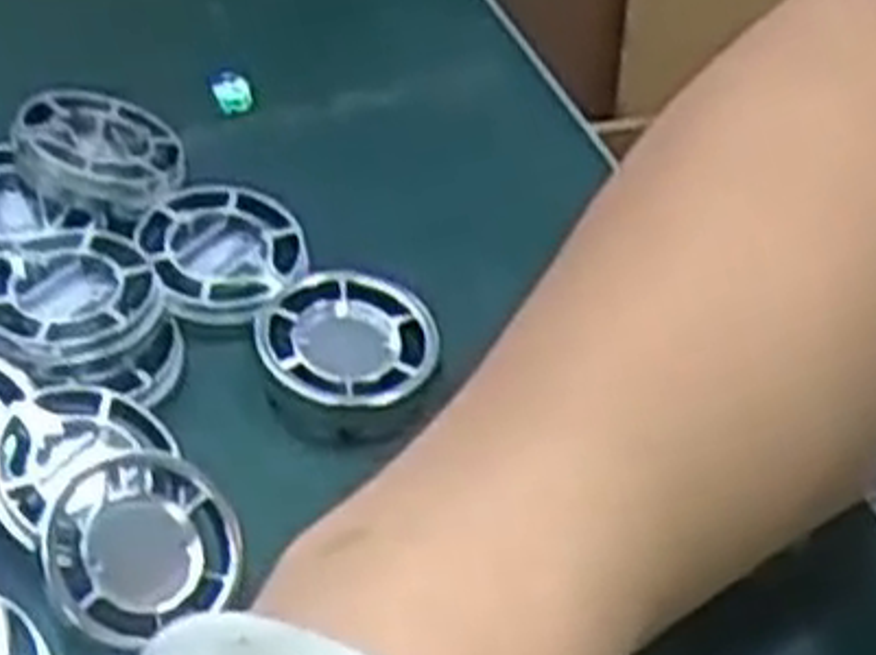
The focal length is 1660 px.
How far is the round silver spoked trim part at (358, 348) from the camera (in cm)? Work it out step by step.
Edge pixels: (254, 339), (441, 341)
True size ≈ 4.0 cm
Size in the image = sqrt((441 - 254)^2 + (341 - 339)^2) = 187 px
Depth = focal length * true size / size in the image = 1660 * 4.0 / 187 = 35.5 cm
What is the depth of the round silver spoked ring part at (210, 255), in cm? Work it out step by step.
Edge pixels: (135, 240), (306, 240)
True size ≈ 3.9 cm
Size in the image = 306 - 135 = 171 px
Depth = focal length * true size / size in the image = 1660 * 3.9 / 171 = 37.9 cm
